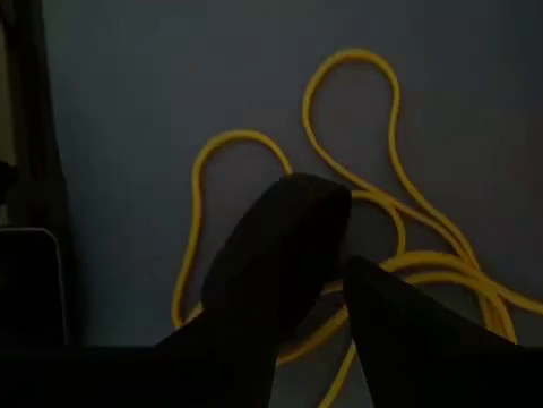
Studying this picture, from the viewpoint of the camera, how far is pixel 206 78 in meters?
0.122

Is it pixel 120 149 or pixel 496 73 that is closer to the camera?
pixel 496 73

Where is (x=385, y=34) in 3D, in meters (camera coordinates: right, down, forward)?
(0.035, -0.051, 0.111)

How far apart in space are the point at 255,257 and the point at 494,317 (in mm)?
70

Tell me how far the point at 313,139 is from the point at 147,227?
0.203ft

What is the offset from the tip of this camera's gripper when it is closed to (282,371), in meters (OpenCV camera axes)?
(-0.011, 0.031, 0.002)

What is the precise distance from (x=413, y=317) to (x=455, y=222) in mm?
49

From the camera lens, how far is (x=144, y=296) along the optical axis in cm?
12.4

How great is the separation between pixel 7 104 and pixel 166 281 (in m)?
0.087

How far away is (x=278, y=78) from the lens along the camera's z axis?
0.384 feet

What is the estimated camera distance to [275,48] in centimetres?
11.8

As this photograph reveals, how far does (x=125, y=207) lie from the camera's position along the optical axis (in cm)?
12.6

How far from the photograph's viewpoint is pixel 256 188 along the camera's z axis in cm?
11.7

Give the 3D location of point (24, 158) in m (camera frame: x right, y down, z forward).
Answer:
(-0.087, -0.016, 0.131)

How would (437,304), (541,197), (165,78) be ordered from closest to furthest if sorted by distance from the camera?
(437,304), (541,197), (165,78)

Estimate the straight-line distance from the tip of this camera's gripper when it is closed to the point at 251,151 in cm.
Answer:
4.2

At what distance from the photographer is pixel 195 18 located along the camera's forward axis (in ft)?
0.405

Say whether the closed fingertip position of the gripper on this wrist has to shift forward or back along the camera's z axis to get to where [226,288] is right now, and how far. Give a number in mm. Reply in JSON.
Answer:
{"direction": "back", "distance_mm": 22}

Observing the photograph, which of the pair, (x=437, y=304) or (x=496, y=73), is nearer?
(x=437, y=304)

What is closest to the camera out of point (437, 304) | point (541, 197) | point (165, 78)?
point (437, 304)

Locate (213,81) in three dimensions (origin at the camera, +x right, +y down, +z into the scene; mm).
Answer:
(-19, -40, 121)

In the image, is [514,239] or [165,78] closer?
[514,239]

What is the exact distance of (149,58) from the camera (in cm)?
12.6

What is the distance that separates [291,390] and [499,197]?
0.275ft

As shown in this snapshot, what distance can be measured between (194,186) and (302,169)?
3.5cm

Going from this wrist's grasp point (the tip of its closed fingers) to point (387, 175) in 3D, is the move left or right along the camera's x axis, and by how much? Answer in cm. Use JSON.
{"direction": "right", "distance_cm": 2.1}

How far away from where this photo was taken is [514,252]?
0.101 m
